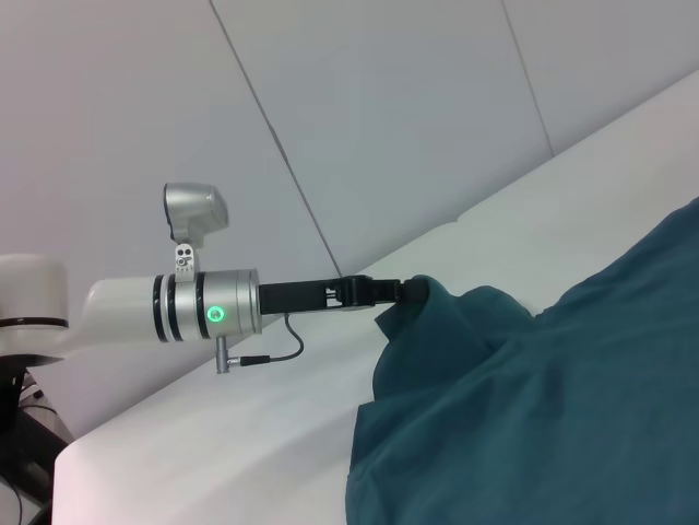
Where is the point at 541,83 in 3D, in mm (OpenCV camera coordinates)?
(282, -276, 1013)

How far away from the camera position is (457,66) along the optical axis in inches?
37.66

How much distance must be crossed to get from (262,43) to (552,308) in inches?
20.11

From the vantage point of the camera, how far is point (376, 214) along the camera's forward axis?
95.8 centimetres

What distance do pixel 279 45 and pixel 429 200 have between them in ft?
1.007

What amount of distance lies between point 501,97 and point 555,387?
0.615 m

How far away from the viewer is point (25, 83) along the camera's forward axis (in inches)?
29.78

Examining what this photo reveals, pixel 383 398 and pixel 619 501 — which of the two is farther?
pixel 383 398

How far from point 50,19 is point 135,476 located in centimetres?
51.2

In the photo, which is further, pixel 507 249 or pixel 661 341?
pixel 507 249

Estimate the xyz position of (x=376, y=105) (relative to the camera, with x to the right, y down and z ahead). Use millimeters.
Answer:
(29, -223, 925)

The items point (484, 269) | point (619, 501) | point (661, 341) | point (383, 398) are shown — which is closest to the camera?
point (619, 501)

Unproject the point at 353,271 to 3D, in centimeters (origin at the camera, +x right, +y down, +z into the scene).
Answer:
(-0.4, 0.9, 95.9)

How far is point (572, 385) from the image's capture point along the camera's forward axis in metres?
0.479

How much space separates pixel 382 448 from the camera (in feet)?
1.657

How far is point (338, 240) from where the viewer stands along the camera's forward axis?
0.944 m

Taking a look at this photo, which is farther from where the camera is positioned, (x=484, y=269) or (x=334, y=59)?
(x=334, y=59)

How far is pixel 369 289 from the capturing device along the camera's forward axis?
554 millimetres

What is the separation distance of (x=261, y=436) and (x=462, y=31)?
63.7 centimetres

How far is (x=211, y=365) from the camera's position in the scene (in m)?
0.871

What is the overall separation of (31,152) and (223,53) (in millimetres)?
256

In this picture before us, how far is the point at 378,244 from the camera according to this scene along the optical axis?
968 mm

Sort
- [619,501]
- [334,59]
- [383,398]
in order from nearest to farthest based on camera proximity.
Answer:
[619,501] < [383,398] < [334,59]
